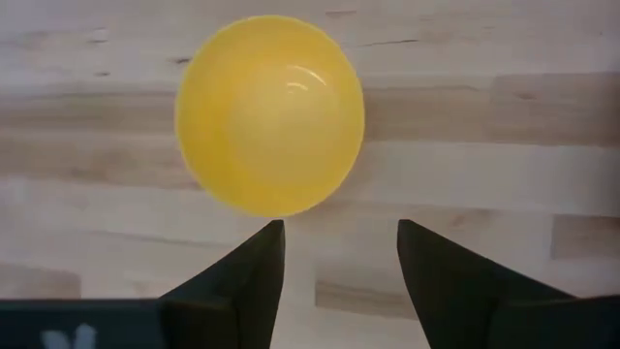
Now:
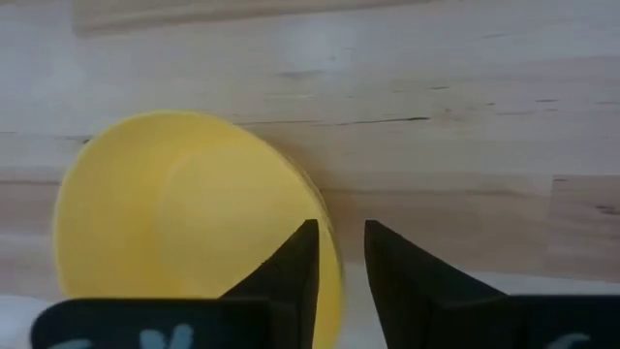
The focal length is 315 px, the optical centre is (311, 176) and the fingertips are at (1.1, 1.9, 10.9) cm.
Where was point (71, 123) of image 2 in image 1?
[174, 47]
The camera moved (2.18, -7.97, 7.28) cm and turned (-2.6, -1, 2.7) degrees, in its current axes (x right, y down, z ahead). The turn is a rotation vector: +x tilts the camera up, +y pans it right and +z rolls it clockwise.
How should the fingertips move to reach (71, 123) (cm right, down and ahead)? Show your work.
Same point in image 1: (174, 47)
Lens distortion: small
Without the rotation = (174, 47) rotated by (2.6, 1, -2.7) degrees = (172, 38)
Disparity in x = 172 - 71 = 101 px
Pixels from centre = 172 - 311 = -139 px
Depth = (focal length * move right - pixels from centre * move ahead) / disparity = (315 * 2.18 - (-139) * 7.28) / 101 = (686.7 - (-1011.92)) / 101 = 1698.62 / 101 = 16.8 cm
Right of the camera ≈ -13.0 cm
Down from the camera ≈ -2.9 cm
Offset = (right, down, depth) - fingertips = (-13.0, -2.9, 16.8) - (1.1, 1.9, 10.9) = (-14.1, -4.8, 5.9) cm
Would the fingertips close on that exact spot? no
